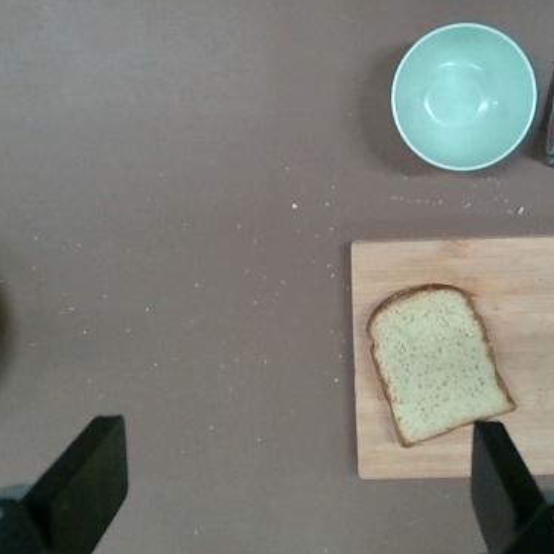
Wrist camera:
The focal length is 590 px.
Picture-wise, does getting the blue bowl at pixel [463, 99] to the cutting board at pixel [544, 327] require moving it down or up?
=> down
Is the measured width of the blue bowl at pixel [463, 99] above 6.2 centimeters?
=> yep
